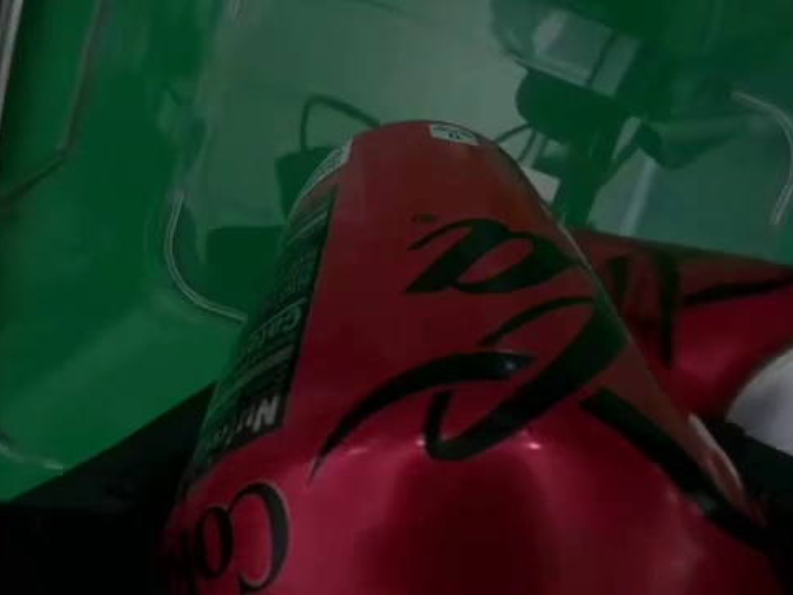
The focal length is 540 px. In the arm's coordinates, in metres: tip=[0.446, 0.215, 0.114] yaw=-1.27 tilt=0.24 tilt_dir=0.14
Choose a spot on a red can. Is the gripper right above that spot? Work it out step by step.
Red can: at (450, 448)
Going straight down, the gripper lands at: (406, 395)
Error right in the picture ≈ -0.003 m
Error up in the picture ≈ 0.011 m (as if seen from straight overhead; perspective puts the point's pixel below the landing spot)
Picture right, in the arm's axes = (cos(yaw), sin(yaw)) = (cos(-1.27), sin(-1.27)) = (0.296, -0.955)
Picture up, in the arm's axes = (-sin(yaw), cos(yaw)) = (0.955, 0.296)
Move = error right × picture right + error up × picture up = -0.003 × (0.296, -0.955) + 0.011 × (0.955, 0.296) = (0.010, 0.006) m
Target = tip + move = (0.446, 0.215) + (0.010, 0.006) = (0.456, 0.221) m
Distance to move = √(0.010² + 0.006²) = 0.012 m
Lined up (within 0.02 m)? 0.012 < 0.02, so yes
